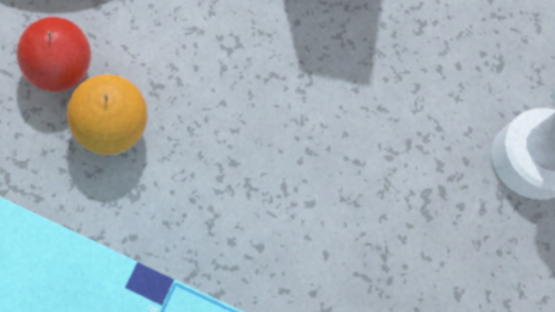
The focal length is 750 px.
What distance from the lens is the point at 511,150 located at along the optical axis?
27.90 inches

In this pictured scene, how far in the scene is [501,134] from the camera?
2.401 feet

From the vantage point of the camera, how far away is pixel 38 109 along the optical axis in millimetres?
678

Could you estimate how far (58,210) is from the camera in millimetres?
649

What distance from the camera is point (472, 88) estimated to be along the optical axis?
2.504ft

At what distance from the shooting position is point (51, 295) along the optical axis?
325mm
